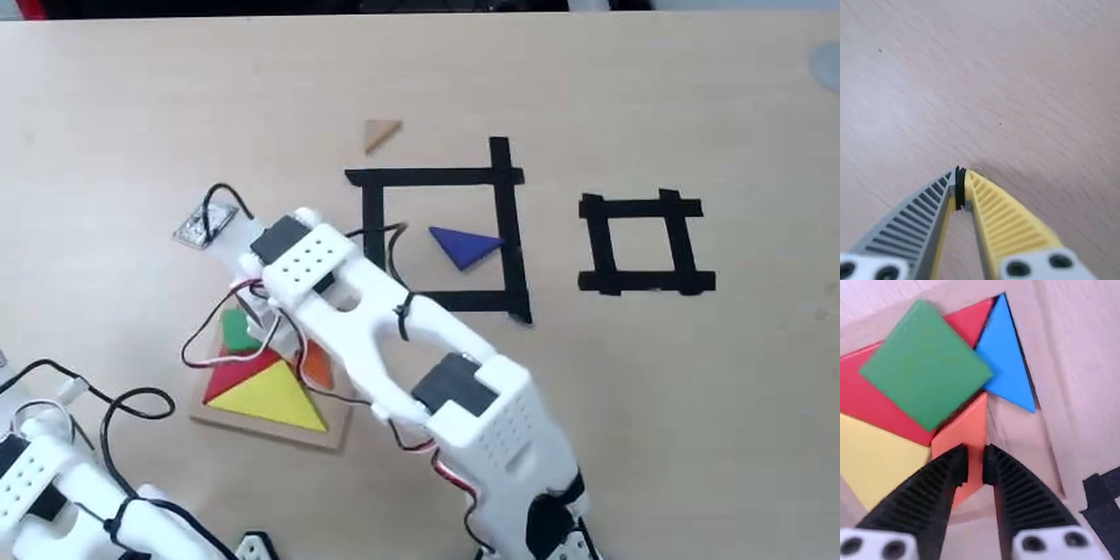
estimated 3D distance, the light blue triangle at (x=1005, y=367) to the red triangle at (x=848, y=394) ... 69 millimetres
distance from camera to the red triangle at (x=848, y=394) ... 117 millimetres
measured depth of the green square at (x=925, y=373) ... 105 millimetres
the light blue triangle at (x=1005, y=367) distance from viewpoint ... 108 millimetres
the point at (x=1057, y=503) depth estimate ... 91 millimetres
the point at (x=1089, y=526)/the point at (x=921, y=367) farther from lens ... the point at (x=1089, y=526)
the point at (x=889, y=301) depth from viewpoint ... 101 millimetres
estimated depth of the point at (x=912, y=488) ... 98 millimetres
